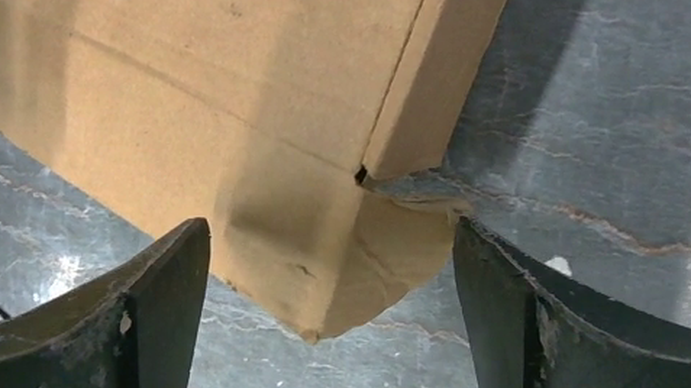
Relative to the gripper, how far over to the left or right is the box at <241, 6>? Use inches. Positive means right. -0.9
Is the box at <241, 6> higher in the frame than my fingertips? yes
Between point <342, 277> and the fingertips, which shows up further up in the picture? the fingertips
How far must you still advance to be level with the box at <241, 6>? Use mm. 43
